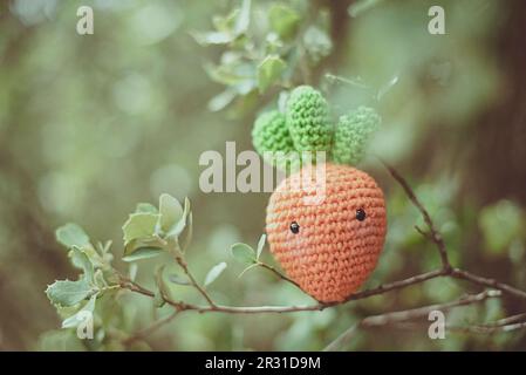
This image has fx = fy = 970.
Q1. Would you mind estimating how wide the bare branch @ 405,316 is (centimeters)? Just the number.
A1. 0.5

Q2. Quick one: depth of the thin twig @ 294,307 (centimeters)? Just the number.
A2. 44.1

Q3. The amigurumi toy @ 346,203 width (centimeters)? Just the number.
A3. 5.0

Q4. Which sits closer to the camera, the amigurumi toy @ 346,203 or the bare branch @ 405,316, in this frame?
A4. amigurumi toy

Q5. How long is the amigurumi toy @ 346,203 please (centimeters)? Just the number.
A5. 9.6

